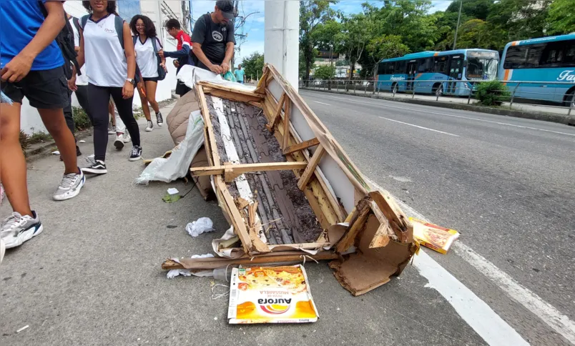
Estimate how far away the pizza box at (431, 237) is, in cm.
252.3
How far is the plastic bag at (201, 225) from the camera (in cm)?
249.6
